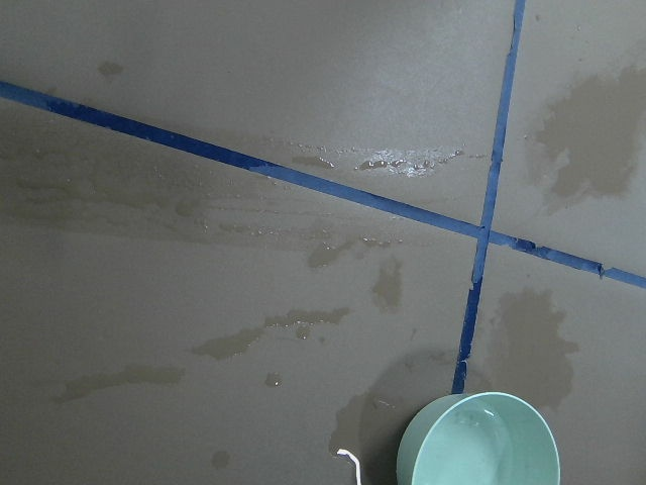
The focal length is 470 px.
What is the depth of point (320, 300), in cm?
33.4
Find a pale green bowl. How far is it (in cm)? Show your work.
Location: (488, 439)
Endpoints: (403, 438), (553, 438)
Size in the image = 553 - 403 = 150 px
Physical size: about 10.8 cm
Distance from the camera = focal length * physical size / size in the image = 470 * 10.8 / 150 = 33.8 cm
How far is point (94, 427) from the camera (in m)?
0.28
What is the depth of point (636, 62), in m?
0.45
